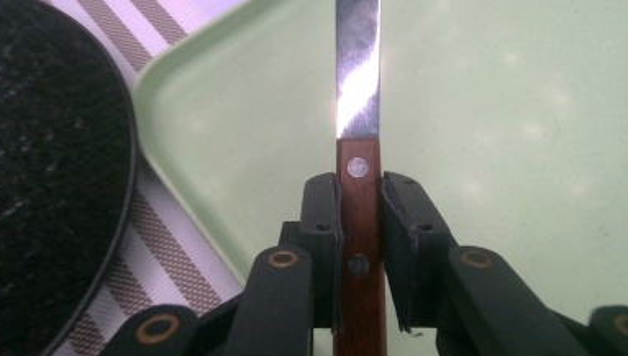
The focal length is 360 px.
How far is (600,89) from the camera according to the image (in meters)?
0.181

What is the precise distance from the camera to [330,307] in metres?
0.075

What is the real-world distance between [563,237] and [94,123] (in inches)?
8.54

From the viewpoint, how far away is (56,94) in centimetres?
16.9

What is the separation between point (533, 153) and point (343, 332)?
14.0 centimetres

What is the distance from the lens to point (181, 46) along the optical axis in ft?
0.586

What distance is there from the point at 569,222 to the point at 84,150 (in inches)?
8.71

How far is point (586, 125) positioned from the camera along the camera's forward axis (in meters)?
0.175

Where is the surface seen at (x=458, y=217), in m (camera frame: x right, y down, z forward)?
(0.066, 0.018, 0.160)

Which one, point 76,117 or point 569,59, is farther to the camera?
point 569,59

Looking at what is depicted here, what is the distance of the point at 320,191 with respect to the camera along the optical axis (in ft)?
0.294

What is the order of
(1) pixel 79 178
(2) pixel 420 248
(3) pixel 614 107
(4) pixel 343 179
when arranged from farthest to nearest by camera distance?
(3) pixel 614 107 → (1) pixel 79 178 → (4) pixel 343 179 → (2) pixel 420 248

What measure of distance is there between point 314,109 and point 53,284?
133mm

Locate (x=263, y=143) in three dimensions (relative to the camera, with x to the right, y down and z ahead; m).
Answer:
(-0.024, -0.016, 0.173)

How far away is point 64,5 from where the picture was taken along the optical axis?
0.204 meters

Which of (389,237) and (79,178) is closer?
(389,237)

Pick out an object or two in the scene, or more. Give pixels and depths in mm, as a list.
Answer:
- wooden-handled steel knife [358, 86]: 98 mm
- green tray [507, 127]: 175 mm

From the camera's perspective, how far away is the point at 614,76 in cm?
18.4
